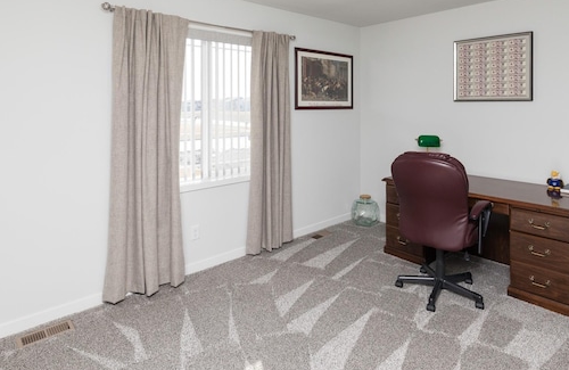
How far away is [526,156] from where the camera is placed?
3.44 metres

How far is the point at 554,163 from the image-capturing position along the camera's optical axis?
3260mm

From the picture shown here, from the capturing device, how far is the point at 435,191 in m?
2.64

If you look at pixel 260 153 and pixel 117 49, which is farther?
pixel 260 153

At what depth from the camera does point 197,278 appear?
3.40 metres

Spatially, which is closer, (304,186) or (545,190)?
(545,190)

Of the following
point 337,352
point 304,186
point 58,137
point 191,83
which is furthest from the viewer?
point 304,186

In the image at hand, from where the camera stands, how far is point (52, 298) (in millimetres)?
2811

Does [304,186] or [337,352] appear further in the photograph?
[304,186]

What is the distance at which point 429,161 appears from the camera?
2.59m

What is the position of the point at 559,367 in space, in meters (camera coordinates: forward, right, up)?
(2.09, 1.43, -0.95)

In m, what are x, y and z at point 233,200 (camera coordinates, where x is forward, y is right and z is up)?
(3.75, -0.45, -0.14)

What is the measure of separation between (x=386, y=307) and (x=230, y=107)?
2.08 m

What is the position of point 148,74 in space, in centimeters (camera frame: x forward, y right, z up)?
(296, -95, 78)

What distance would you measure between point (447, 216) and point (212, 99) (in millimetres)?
2081

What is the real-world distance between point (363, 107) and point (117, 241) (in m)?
3.07

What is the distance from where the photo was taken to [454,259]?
3650 mm

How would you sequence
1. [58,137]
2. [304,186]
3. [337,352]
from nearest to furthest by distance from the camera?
1. [337,352]
2. [58,137]
3. [304,186]

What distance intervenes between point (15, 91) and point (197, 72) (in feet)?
4.17

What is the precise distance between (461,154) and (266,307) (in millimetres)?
2405

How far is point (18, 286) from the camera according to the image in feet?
8.74

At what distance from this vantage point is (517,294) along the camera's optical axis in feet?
9.37

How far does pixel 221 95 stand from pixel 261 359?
85.8 inches
